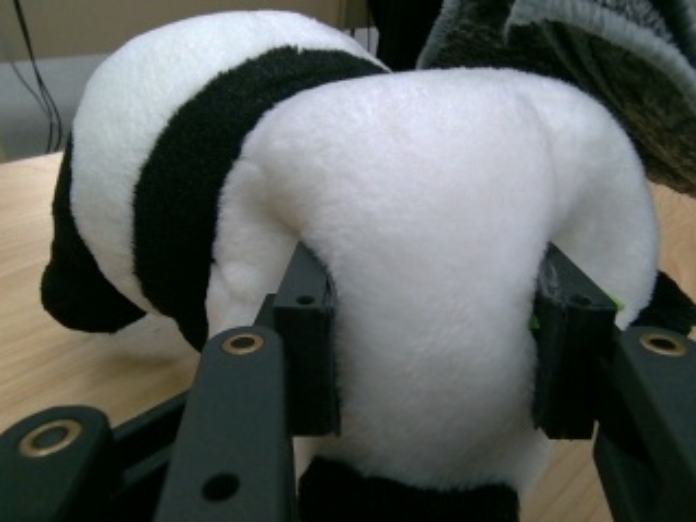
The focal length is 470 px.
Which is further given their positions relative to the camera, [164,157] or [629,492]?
[164,157]

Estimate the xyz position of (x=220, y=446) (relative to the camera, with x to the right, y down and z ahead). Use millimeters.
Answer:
(-14, 21, 53)

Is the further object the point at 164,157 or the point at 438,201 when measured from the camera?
the point at 164,157

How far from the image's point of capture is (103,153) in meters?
0.117

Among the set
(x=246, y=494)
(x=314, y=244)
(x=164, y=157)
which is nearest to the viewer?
(x=246, y=494)

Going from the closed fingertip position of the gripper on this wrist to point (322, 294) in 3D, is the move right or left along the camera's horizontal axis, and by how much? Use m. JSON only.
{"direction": "left", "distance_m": 0.020}

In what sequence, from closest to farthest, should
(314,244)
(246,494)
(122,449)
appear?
(246,494), (122,449), (314,244)

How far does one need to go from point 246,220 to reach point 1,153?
159.0cm

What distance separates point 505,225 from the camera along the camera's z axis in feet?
0.272

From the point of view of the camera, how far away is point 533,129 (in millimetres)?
88

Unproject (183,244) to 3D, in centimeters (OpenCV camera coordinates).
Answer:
(-4.0, -0.4, 11.7)

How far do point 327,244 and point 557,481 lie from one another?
181mm

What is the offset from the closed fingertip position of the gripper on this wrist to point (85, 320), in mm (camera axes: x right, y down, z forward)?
(-122, 22, 86)

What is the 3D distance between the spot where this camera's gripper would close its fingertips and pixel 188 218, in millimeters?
55

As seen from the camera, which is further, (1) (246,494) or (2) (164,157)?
(2) (164,157)

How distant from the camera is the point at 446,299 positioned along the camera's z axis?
80 millimetres

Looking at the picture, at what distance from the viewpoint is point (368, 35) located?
185.8 cm

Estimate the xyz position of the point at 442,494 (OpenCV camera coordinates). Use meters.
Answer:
(0.018, 0.043, 0.086)

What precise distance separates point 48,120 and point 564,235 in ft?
5.347

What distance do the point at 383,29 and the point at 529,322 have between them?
1593 mm

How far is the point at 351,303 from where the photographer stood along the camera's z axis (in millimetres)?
84

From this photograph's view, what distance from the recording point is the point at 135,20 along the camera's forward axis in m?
1.345

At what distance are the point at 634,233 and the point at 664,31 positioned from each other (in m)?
0.043

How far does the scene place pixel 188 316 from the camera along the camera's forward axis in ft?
0.440

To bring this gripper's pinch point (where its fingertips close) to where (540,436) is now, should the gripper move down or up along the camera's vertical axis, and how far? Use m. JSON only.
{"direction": "down", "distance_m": 0.032}

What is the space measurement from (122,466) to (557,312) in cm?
6.8

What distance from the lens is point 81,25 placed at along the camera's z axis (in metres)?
1.271
